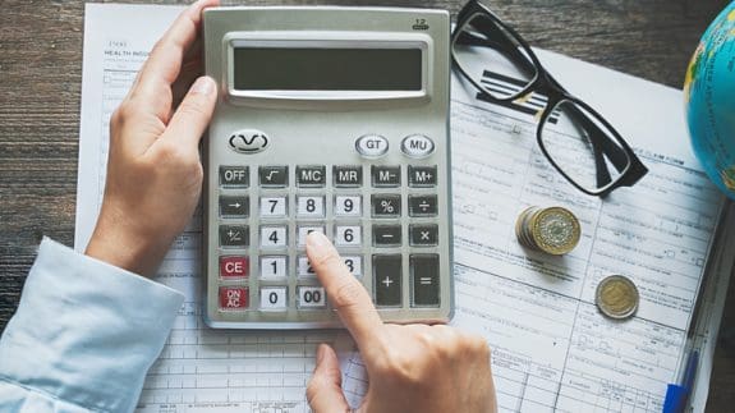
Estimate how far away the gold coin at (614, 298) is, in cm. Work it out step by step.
Endpoints: (617, 274), (617, 320)
Real size ≈ 3.4 cm
Apparent size = 320 - 274 = 46 px
Focal length ≈ 810 px
Distance = focal length × real size / apparent size = 810 × 3.4 / 46 = 59.9 cm
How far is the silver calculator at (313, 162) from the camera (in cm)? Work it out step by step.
Endpoints: (327, 6), (327, 328)
Real size ≈ 22.2 cm
Apparent size = 328 - 6 = 322 px
Distance = focal length × real size / apparent size = 810 × 22.2 / 322 = 55.8 cm
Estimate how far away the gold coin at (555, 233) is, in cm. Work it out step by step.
Endpoints: (528, 230), (581, 230)
Real size ≈ 3.9 cm
Apparent size = 581 - 528 = 53 px
Distance = focal length × real size / apparent size = 810 × 3.9 / 53 = 59.6 cm
